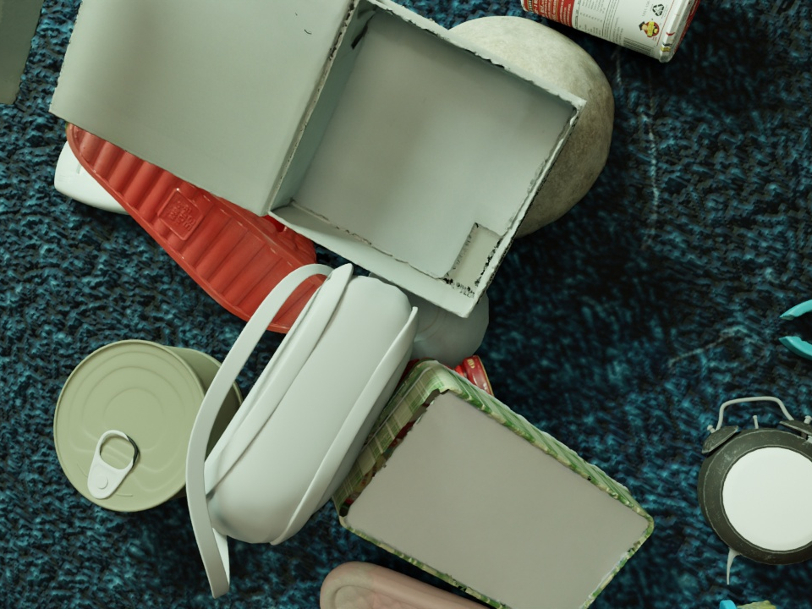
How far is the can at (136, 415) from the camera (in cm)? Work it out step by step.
Endpoints: (136, 340), (136, 511)
True size ≈ 13.6 cm
Size in the image = 511 − 340 = 171 px
Focal length ≈ 780 px
Depth = focal length × true size / size in the image = 780 × 13.6 / 171 = 62.0 cm
